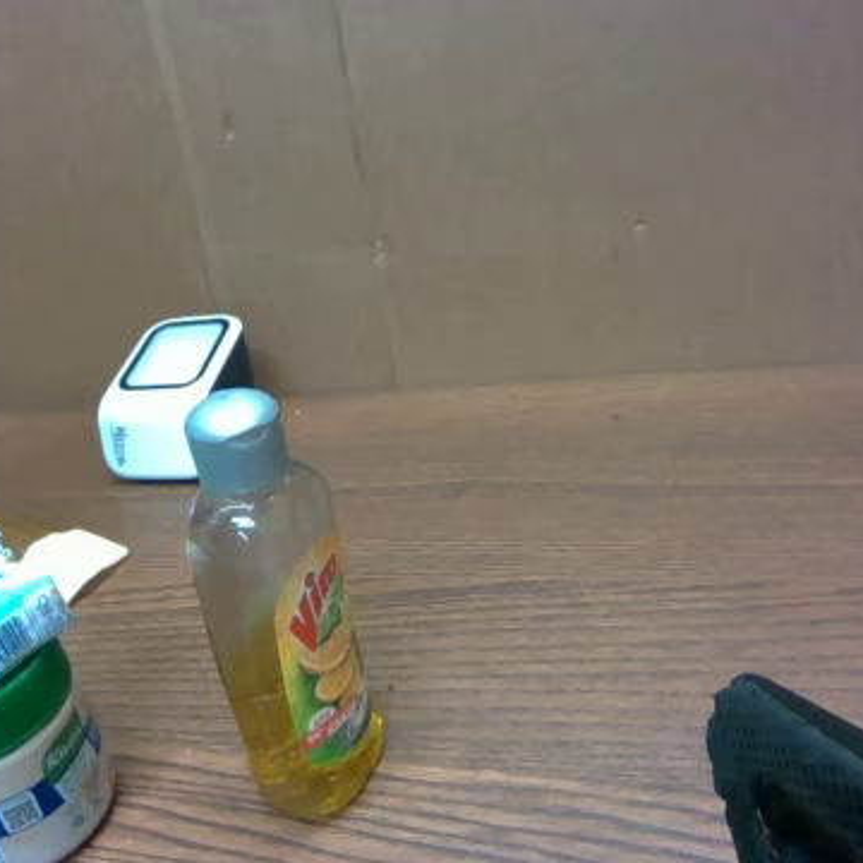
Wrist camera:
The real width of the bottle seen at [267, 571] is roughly 49 millimetres.
